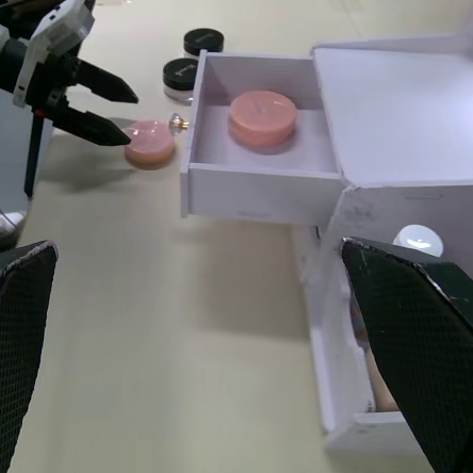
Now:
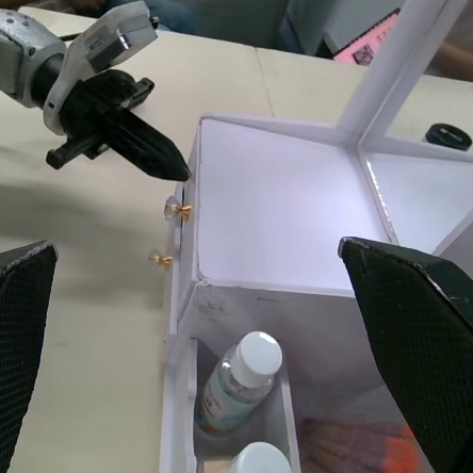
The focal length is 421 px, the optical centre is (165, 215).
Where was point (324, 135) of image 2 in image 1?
[444, 45]
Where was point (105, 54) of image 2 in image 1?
moved
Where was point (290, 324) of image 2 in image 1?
[436, 224]
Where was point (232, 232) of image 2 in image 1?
[371, 141]
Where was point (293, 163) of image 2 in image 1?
[417, 75]
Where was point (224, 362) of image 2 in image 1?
hidden
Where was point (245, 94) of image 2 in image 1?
[333, 34]
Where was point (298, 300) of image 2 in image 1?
[446, 197]
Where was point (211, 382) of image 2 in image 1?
hidden
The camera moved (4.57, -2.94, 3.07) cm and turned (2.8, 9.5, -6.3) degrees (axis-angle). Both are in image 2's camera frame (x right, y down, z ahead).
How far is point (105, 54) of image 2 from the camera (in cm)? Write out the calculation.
In image 1: it moved, so can't triangulate
Depth ≈ 27.1 cm
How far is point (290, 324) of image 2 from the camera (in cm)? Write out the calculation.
In image 1: (436, 224)
Lens distortion: small
With the camera's turn undone = (436, 224) rotated by (-2.8, -9.5, 6.3) degrees = (344, 267)
Parallax in y = 267 - 324 = -57 px
Pixels from centre = 267 - 215 = 52 px
Depth = (focal length · move down - pixels from centre · move ahead) / parallax = (421 · (-2.94) - 52 · 3.07) / (-57) = (-1237.74 - 159.64) / (-57) = -1397.38 / (-57) = 24.5 cm
